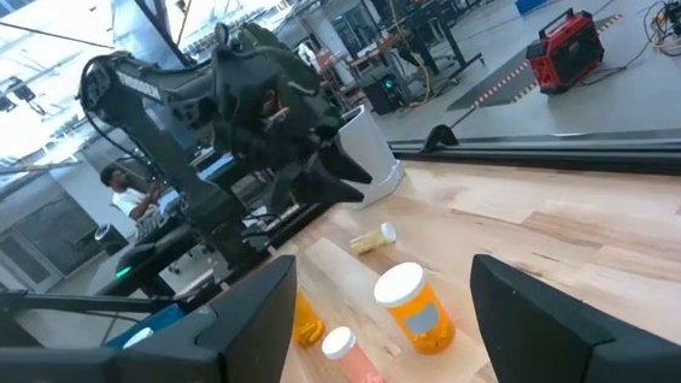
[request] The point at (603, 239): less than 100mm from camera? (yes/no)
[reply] no
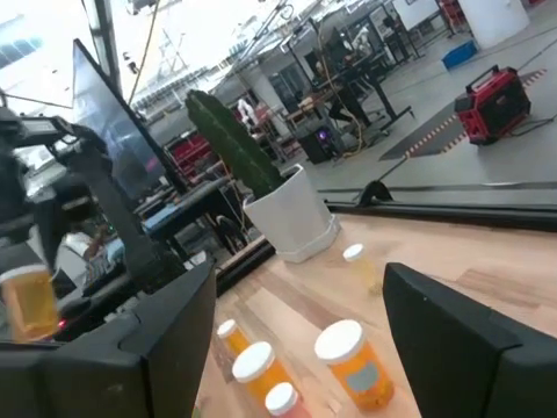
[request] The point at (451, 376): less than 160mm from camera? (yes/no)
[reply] yes
